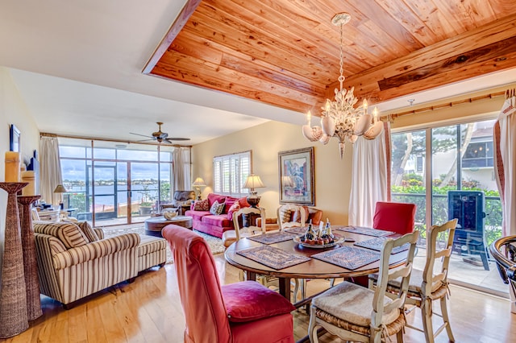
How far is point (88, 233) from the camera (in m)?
3.063
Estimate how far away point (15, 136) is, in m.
3.262
